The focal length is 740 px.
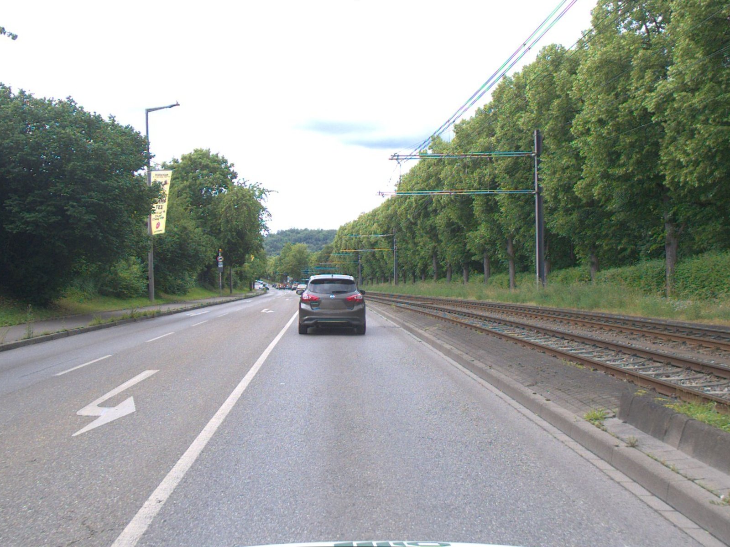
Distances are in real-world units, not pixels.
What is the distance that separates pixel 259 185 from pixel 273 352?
6516 cm

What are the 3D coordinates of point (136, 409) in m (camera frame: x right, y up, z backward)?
(-2.55, -1.45, -8.19)

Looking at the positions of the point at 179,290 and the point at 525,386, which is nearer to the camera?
the point at 525,386

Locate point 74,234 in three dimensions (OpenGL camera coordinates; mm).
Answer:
(-10428, 1324, -26242)

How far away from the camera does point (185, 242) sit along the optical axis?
4833cm

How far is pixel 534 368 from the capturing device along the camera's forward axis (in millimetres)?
10176

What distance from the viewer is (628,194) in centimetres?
3079

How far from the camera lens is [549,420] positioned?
7.72 m

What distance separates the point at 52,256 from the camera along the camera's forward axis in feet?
94.1

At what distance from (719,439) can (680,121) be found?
20.7 metres

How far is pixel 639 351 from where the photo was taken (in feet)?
45.3

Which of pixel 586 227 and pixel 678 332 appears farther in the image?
pixel 586 227

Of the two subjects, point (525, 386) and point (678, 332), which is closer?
point (525, 386)

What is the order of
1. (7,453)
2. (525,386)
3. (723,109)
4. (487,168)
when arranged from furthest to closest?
(487,168)
(723,109)
(525,386)
(7,453)

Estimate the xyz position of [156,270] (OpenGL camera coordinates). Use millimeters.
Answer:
(-13304, 216, -46815)

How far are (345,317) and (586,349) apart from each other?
6.00m

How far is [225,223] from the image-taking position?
75.8m

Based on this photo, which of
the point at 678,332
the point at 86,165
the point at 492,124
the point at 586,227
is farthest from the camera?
the point at 492,124

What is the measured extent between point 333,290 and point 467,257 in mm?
50014

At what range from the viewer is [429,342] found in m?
16.9

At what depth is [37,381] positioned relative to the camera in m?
11.0

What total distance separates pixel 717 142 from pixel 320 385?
56.0 feet

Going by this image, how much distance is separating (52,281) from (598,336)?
68.5ft
